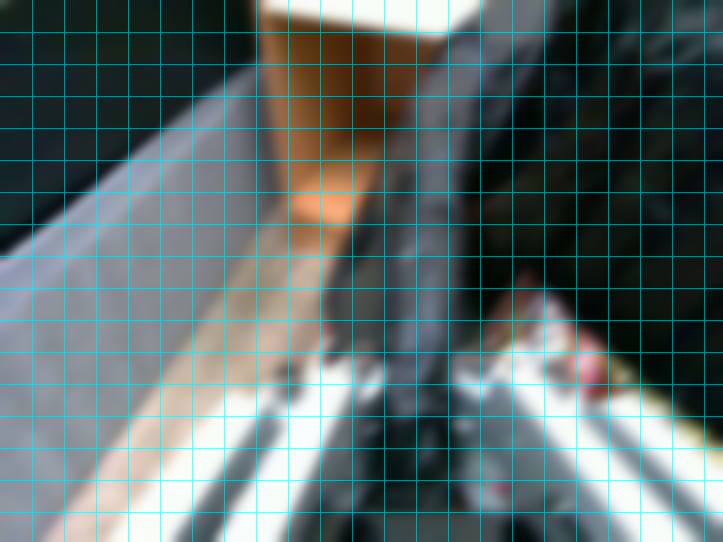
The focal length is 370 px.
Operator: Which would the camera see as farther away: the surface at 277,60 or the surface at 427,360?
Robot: the surface at 277,60
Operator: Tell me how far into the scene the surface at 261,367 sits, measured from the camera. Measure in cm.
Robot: about 49.2 centimetres
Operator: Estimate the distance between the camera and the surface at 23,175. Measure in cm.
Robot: about 33.8 centimetres
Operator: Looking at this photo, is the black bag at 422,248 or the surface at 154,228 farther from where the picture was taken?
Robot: the surface at 154,228
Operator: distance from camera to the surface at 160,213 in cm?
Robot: about 44.0 centimetres
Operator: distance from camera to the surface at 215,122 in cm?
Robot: about 50.5 centimetres
